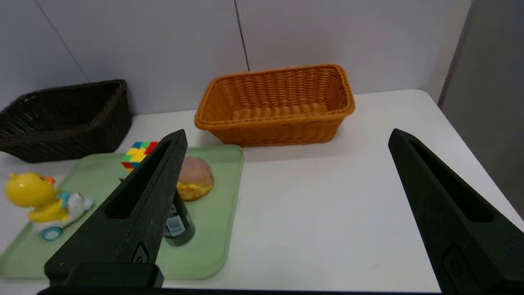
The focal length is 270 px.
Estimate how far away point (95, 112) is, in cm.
69.3
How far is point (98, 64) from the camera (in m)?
0.618
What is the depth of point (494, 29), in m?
0.672
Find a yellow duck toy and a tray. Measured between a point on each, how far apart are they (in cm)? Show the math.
Yellow duck toy: at (59, 207), depth ≈ 43.0 cm
Tray: at (191, 261), depth ≈ 38.0 cm
Gap across the image ≈ 24.0 cm
Depth gap = 43.0 - 38.0 = 5.0 cm
Distance = √(gap across the image² + depth gap²) = √(24.0² + 5.0²) = 24.5 cm
